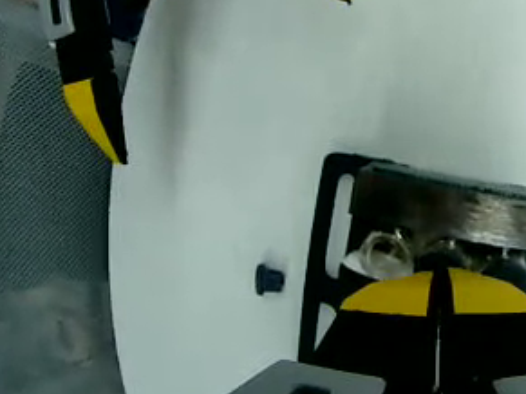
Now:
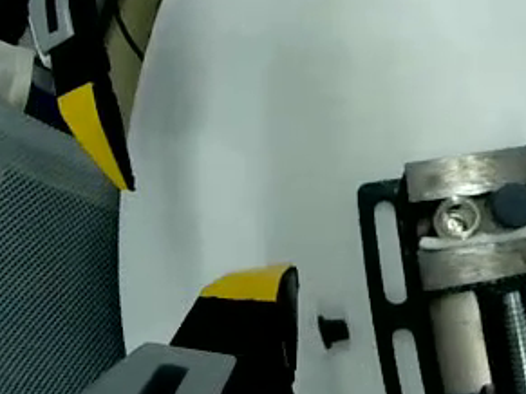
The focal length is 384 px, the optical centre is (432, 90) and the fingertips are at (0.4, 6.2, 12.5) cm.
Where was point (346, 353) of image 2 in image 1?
[275, 302]
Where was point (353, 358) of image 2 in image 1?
[281, 308]
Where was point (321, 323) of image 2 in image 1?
[260, 271]
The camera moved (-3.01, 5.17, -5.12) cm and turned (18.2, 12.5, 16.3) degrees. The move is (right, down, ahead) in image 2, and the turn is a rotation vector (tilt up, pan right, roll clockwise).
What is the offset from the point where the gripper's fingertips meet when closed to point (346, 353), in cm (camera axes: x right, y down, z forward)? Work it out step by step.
Same point in image 1: (275, 302)
Lens distortion: noticeable, but triangulation still works here
With the camera's turn undone = (275, 302) rotated by (-18.2, -12.5, -16.3) degrees = (215, 626)
Disparity in y = 626 − 353 = 273 px
Pixels from centre = 626 − 90 = 536 px
Depth = (focal length × move down − pixels from centre × move ahead) / disparity = (384 × 5.17 − 536 × (-5.12)) / 273 = (1985.28 − (-2744.32)) / 273 = 4729.6 / 273 = 17.3 cm
Right of the camera ≈ -4.8 cm
Down from the camera ≈ 14.6 cm
Offset = (right, down, depth) − fingertips = (-4.8, 14.6, 17.3) − (0.4, 6.2, 12.5) = (-5.2, 8.4, 4.8) cm
Between the fingers? no
